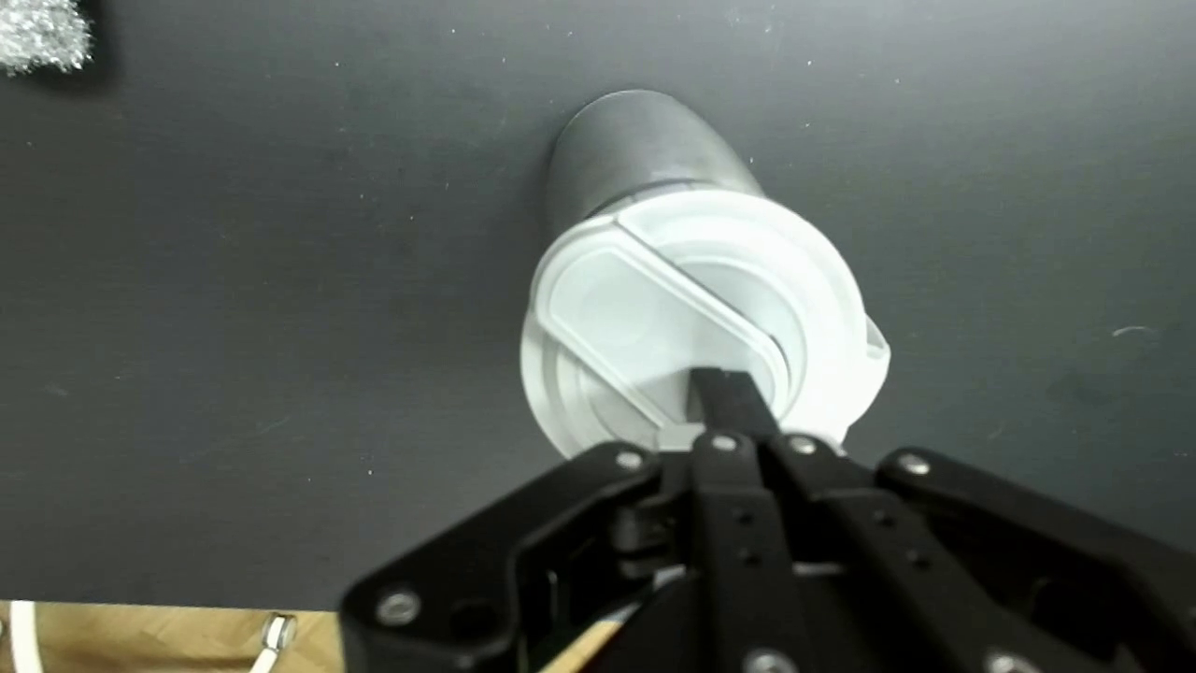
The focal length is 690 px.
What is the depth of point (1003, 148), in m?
0.388
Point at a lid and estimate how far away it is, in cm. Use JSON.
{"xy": [687, 283], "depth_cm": 16.7}
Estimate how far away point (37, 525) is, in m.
0.488
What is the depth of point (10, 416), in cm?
45.2
